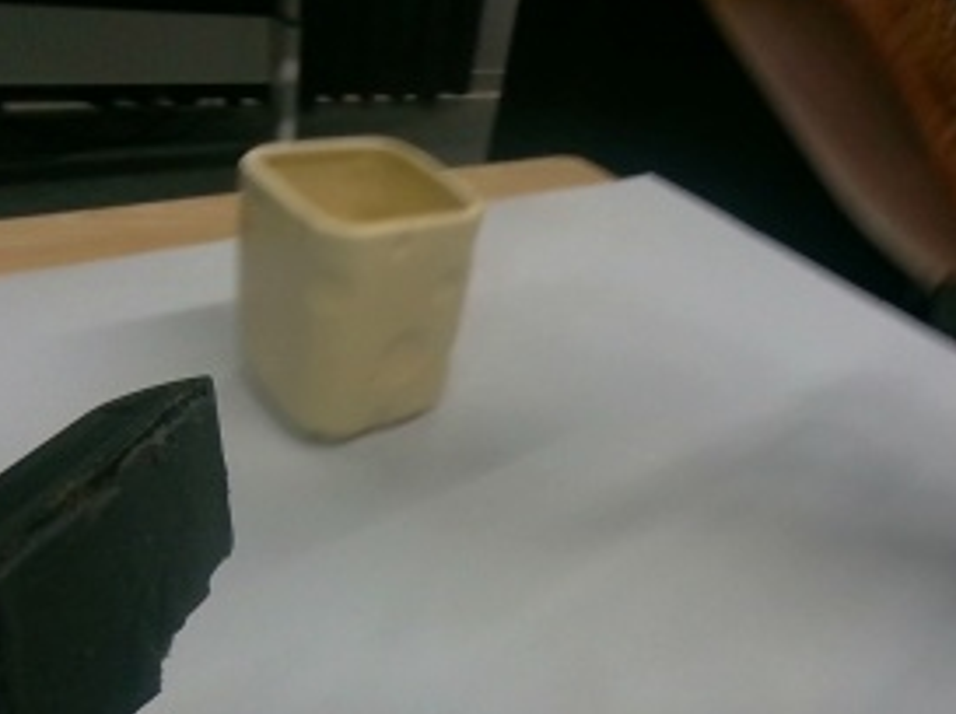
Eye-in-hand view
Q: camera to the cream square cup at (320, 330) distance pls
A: 30.7 cm
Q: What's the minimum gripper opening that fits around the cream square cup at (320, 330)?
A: 9.8 cm
